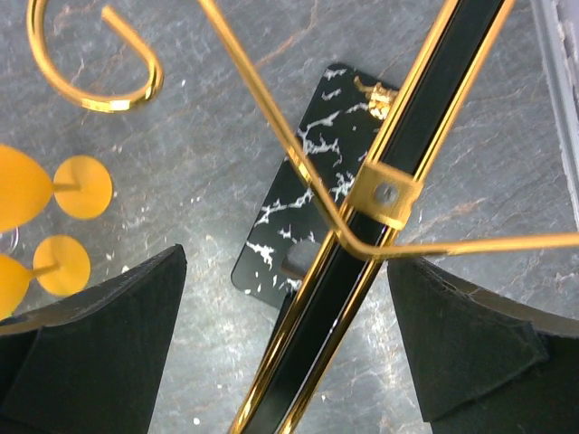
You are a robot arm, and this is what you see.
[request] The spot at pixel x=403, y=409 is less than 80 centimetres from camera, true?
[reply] Yes.
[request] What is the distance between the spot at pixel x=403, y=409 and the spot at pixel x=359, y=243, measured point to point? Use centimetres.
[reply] 37.2
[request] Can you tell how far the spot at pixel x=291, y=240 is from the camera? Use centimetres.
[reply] 37.8
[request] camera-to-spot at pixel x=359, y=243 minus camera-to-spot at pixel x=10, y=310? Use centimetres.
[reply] -21.3
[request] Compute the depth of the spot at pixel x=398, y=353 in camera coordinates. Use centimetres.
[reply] 39.4
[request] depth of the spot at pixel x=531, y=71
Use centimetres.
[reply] 35.8
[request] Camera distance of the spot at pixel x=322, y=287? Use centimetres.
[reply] 11.7
